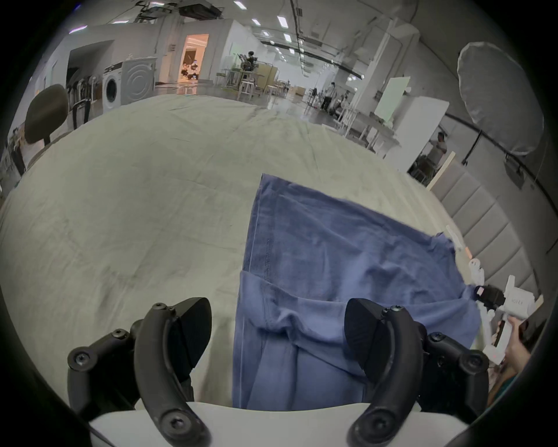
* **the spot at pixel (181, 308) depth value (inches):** 2.7
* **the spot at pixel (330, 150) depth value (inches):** 18.6
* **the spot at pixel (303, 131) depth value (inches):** 21.2
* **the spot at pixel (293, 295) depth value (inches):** 5.5
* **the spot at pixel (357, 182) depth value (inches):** 14.7
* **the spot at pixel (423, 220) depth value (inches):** 16.2
